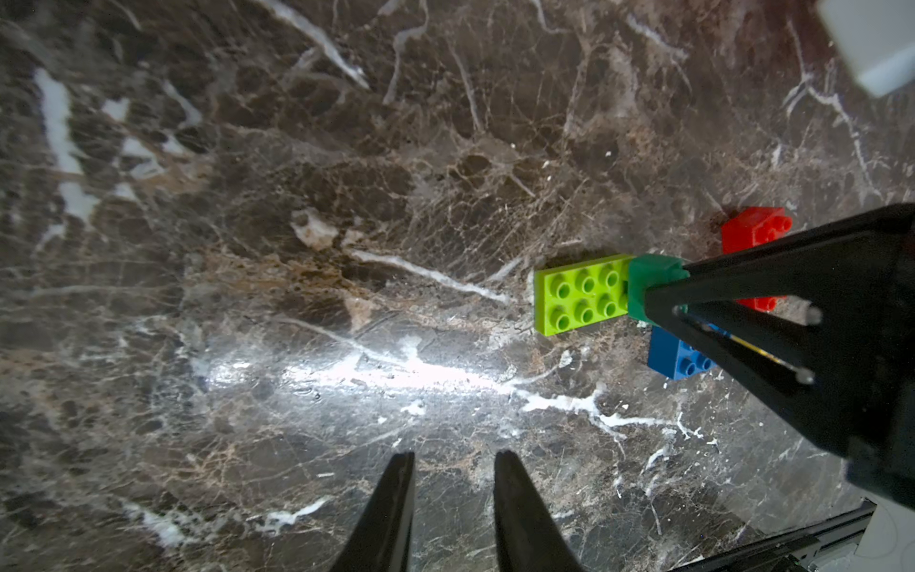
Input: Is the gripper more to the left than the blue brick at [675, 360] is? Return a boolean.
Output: true
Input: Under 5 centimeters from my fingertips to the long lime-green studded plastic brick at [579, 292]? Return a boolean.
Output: false
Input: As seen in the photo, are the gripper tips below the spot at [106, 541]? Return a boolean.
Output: false
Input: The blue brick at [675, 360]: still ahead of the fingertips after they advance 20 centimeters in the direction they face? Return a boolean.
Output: false
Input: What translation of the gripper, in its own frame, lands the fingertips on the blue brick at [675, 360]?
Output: right 14.1 centimeters, down 4.3 centimeters, forward 9.8 centimeters
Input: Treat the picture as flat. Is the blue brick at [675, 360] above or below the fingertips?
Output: above
